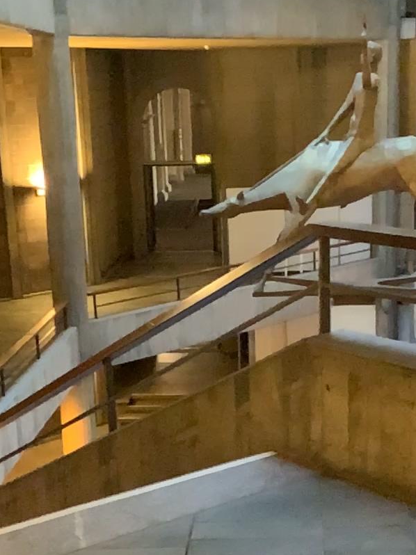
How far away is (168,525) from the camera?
377cm

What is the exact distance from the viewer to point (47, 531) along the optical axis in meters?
3.77

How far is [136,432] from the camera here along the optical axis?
16.1 feet

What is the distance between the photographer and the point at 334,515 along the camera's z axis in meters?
3.81

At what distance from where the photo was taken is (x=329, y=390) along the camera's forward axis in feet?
13.8
